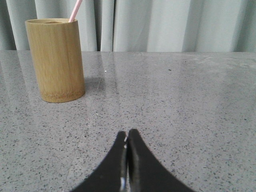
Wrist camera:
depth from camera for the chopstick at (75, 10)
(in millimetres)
334 millimeters.
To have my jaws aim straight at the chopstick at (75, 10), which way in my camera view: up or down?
Should be up.
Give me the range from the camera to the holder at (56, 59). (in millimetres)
Around 301 millimeters.
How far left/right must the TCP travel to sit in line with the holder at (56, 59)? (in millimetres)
Something like 111 millimeters left.
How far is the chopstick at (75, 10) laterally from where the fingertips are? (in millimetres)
About 91 millimeters left, I think.
